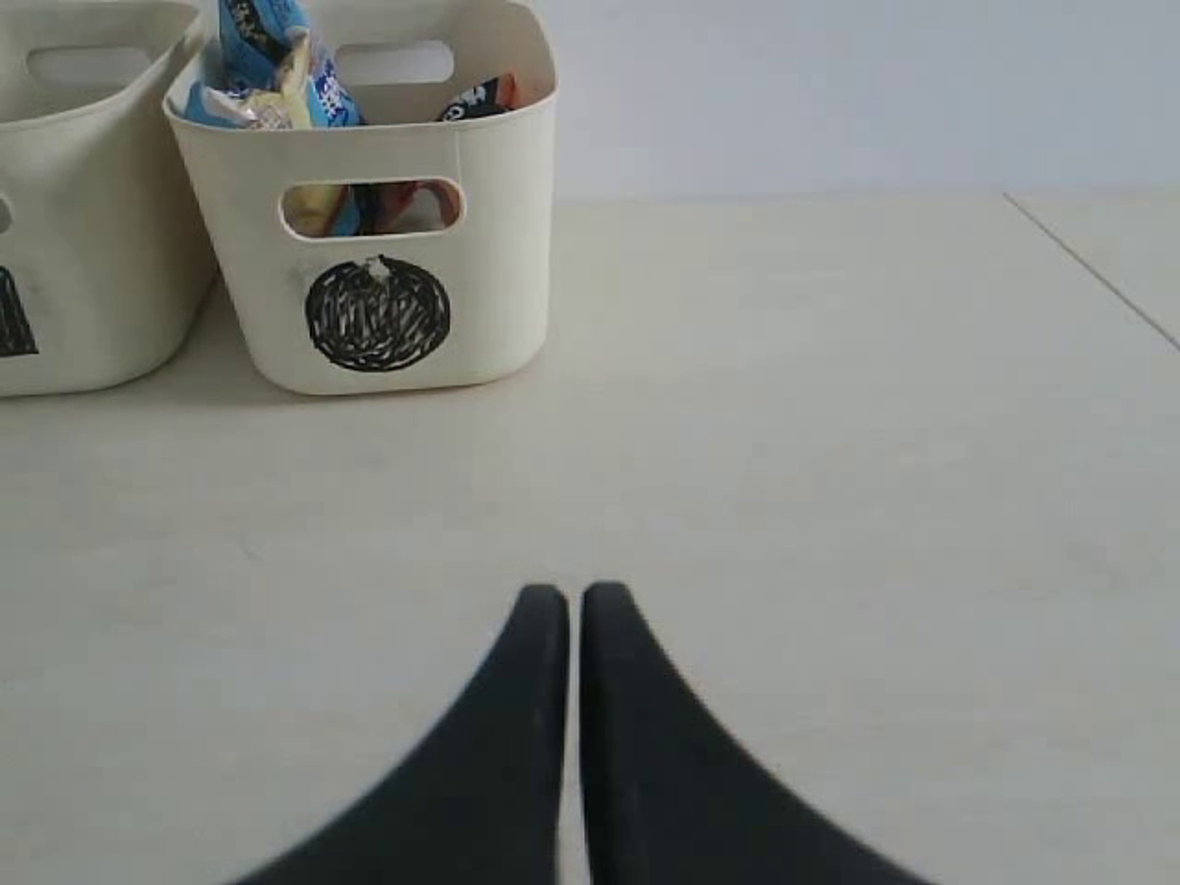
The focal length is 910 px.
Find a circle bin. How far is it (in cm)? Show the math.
Pixel: (439, 308)
Opposite edges: (204, 210), (551, 183)
Apparent span = sqrt((551 - 204)^2 + (210 - 183)^2) = 348 px
True span: about 15.6 cm
Depth = focal length * true span / apparent span = 910 * 15.6 / 348 = 40.8 cm
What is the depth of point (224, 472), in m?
0.42
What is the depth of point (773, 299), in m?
0.55
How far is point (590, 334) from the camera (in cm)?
52.0
